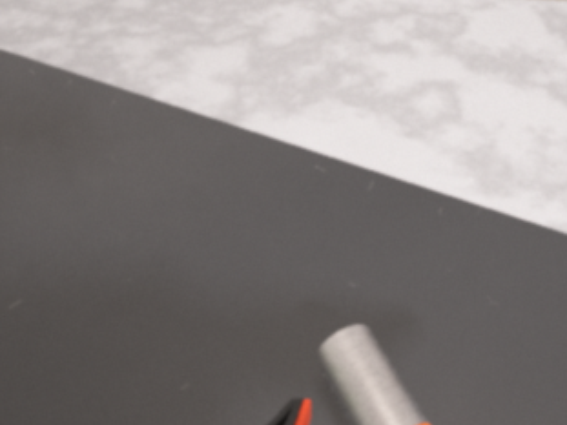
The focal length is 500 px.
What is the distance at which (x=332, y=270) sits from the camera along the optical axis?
206 mm

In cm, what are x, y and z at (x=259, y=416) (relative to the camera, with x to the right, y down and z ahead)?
(-0.7, 6.8, 17.0)

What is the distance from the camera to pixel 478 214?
0.215 m

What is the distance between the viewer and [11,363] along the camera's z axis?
200 mm

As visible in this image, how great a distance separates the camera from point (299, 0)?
1.245ft

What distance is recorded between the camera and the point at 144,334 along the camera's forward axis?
0.200 metres

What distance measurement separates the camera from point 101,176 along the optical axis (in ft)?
0.872

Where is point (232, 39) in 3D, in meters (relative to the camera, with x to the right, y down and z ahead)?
(-0.030, -0.114, 0.348)

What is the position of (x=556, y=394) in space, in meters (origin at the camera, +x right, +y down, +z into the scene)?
(0.094, 0.063, 0.155)

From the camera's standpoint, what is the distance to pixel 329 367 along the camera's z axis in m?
0.160

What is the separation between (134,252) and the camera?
0.229 metres

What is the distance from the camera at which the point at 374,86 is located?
294mm
